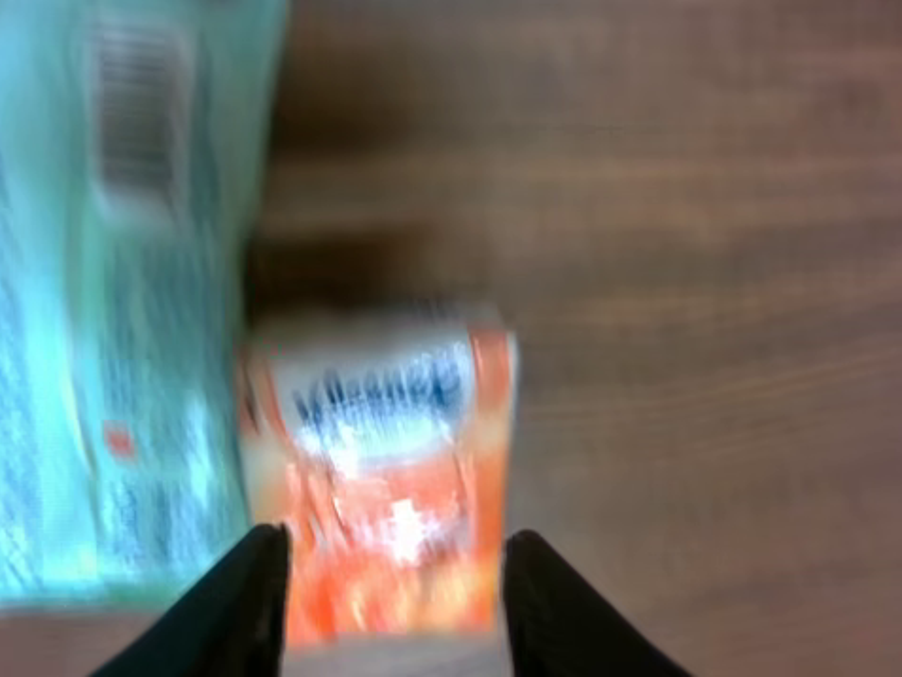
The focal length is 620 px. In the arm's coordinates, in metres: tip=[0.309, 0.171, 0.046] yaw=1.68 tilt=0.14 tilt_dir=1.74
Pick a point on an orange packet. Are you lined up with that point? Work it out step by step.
Orange packet: at (379, 394)
Where the gripper would land: (387, 492)
Offset right in the image ≈ -0.001 m
Offset up in the image ≈ 0.018 m
Image right, in the arm's axes = (cos(yaw), sin(yaw)) = (cos(1.68), sin(1.68)) = (-0.109, 0.994)
Image up, in the arm's axes = (-sin(yaw), cos(yaw)) = (-0.994, -0.109)
Move = offset right × image right + offset up × image up = -0.001 × (-0.109, 0.994) + 0.018 × (-0.994, -0.109) = (-0.018, -0.003) m
Goal = tip + move = (0.309, 0.171) + (-0.018, -0.003) = (0.291, 0.168) m
Length of the move = √((-0.018)² + (-0.003)²) = 0.018 m
Lined up (within 0.02 m)? 0.018 < 0.02, so yes
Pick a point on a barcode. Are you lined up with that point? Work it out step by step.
Barcode: at (138, 52)
Where the gripper would land: (387, 492)
Offset right in the image ≈ -0.035 m
Offset up in the image ≈ 0.071 m
Image right, in the arm's axes = (cos(yaw), sin(yaw)) = (cos(1.68), sin(1.68)) = (-0.109, 0.994)
Image up, in the arm's axes = (-sin(yaw), cos(yaw)) = (-0.994, -0.109)
Move = offset right × image right + offset up × image up = -0.035 × (-0.109, 0.994) + 0.071 × (-0.994, -0.109) = (-0.067, -0.043) m
Goal = tip + move = (0.309, 0.171) + (-0.067, -0.043) = (0.242, 0.128) m
Length of the move = √((-0.067)² + (-0.043)²) = 0.080 m
Lined up (within 0.02 m)? 0.080 ≥ 0.02, so no
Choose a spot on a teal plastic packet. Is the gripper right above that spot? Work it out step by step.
Teal plastic packet: at (34, 127)
Where the gripper would land: (387, 492)
Offset right in the image ≈ -0.052 m
Offset up in the image ≈ 0.061 m
Image right, in the arm's axes = (cos(yaw), sin(yaw)) = (cos(1.68), sin(1.68)) = (-0.109, 0.994)
Image up, in the arm's axes = (-sin(yaw), cos(yaw)) = (-0.994, -0.109)
Move = offset right × image right + offset up × image up = -0.052 × (-0.109, 0.994) + 0.061 × (-0.994, -0.109) = (-0.055, -0.058) m
Goal = tip + move = (0.309, 0.171) + (-0.055, -0.058) = (0.254, 0.113) m
Length of the move = √((-0.055)² + (-0.058)²) = 0.080 m
Lined up (within 0.02 m)? 0.080 ≥ 0.02, so no
